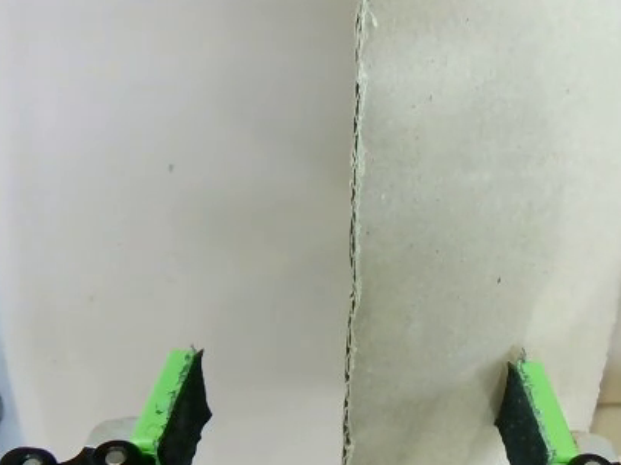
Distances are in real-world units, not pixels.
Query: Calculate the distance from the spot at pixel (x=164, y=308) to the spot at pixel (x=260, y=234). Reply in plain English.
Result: About 0.074 m apart.
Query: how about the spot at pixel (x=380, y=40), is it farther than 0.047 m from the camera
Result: yep
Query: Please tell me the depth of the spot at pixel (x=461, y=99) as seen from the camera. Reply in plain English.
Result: I'd say 0.119 m.
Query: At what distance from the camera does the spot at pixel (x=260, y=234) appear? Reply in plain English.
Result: The camera is 0.294 m from the spot at pixel (x=260, y=234).
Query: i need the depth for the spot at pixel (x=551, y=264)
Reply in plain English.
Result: The camera is 0.137 m from the spot at pixel (x=551, y=264).
